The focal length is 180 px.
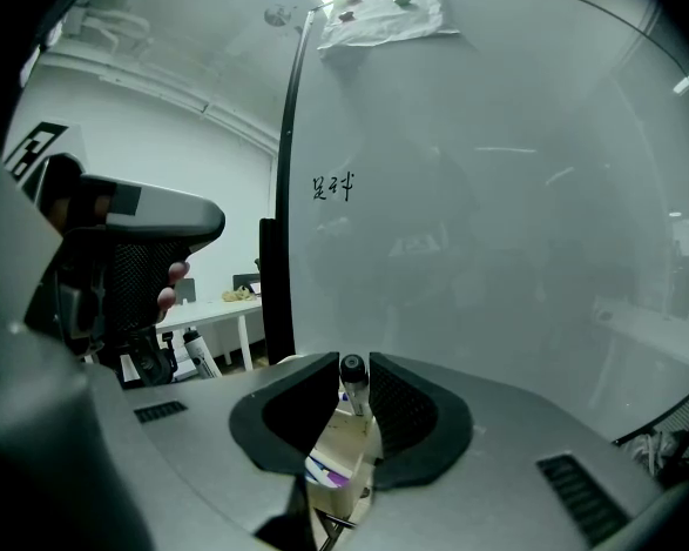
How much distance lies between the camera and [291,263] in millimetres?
196

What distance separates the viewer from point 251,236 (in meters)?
2.210

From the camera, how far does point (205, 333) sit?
1733 millimetres

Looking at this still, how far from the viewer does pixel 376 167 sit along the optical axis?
0.146m

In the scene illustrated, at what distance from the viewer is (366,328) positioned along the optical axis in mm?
164

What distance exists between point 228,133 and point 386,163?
281.2 centimetres

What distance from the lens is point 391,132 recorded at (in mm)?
135

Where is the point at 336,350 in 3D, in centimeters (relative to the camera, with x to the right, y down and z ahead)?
(-0.9, 8.0, 18.1)

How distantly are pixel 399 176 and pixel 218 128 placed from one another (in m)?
2.808

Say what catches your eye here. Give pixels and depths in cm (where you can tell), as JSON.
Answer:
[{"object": "small tray", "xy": [336, 462]}, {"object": "whiteboard marker", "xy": [353, 387], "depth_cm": 10.1}]

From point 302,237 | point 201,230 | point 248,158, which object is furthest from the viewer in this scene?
point 248,158

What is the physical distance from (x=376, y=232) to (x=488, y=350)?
5.63 inches

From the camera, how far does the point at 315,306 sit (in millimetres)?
188

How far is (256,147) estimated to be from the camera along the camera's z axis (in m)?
2.099

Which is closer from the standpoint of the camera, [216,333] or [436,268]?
[436,268]

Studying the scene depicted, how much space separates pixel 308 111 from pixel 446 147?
0.568ft

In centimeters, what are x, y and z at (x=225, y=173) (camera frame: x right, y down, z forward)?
(-149.1, -125.8, 180.4)

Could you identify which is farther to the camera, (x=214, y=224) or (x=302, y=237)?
(x=302, y=237)
